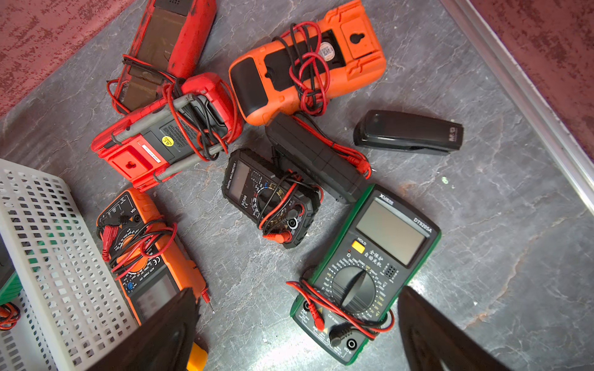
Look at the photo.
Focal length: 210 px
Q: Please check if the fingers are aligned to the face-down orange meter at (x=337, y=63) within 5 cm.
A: No.
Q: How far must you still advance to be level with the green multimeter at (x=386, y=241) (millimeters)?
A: 110 mm.
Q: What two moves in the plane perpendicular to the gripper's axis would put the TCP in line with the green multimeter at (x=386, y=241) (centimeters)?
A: Right by 9.7 cm / down by 6.4 cm.
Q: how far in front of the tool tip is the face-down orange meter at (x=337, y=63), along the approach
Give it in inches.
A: 7.8 in.
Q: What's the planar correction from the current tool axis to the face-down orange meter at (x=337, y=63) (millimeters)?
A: Right by 46 mm / up by 94 mm.
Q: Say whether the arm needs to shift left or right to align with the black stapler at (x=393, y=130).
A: Right.
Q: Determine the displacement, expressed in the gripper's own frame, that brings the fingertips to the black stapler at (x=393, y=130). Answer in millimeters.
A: Right by 98 mm / up by 37 mm / forward by 147 mm.
